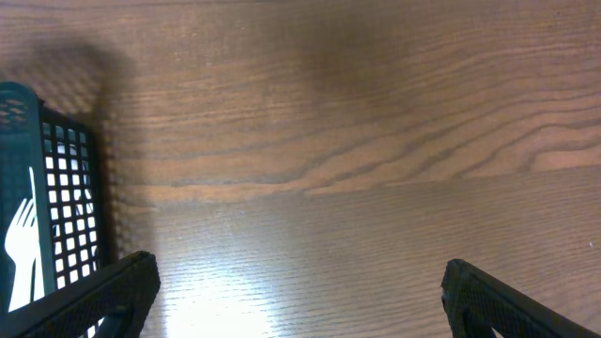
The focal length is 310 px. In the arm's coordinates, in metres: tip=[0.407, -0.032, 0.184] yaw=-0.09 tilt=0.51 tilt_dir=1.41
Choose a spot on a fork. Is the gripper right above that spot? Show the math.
Fork: at (22, 240)
Spot straight below the gripper: (290, 220)
Gap right in the image ≈ -0.237 m
Gap up in the image ≈ -0.017 m
Image right, in the arm's axes = (cos(yaw), sin(yaw)) = (cos(-0.09), sin(-0.09)) = (0.996, -0.090)
Image up, in the arm's axes = (-sin(yaw), cos(yaw)) = (0.090, 0.996)
Move = gap right × image right + gap up × image up = -0.237 × (0.996, -0.090) + (-0.017) × (0.090, 0.996) = (-0.238, 0.004) m
New position = tip + move = (0.407, -0.032) + (-0.238, 0.004) = (0.169, -0.028) m
Length of the move = √((-0.238)² + 0.004²) = 0.238 m
Lined up (within 0.02 m)? 0.238 ≥ 0.02, so no
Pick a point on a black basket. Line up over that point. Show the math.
Black basket: at (49, 154)
Spot straight below the gripper: (290, 220)
Gap right in the image ≈ -0.179 m
Gap up in the image ≈ 0.053 m
Image right, in the arm's axes = (cos(yaw), sin(yaw)) = (cos(-0.09), sin(-0.09)) = (0.996, -0.090)
Image up, in the arm's axes = (-sin(yaw), cos(yaw)) = (0.090, 0.996)
Move = gap right × image right + gap up × image up = -0.179 × (0.996, -0.090) + 0.053 × (0.090, 0.996) = (-0.174, 0.069) m
New position = tip + move = (0.407, -0.032) + (-0.174, 0.069) = (0.233, 0.037) m
Length of the move = √((-0.174)² + 0.069²) = 0.187 m
Lined up before the move (within 0.02 m)? 0.187 ≥ 0.02, so no
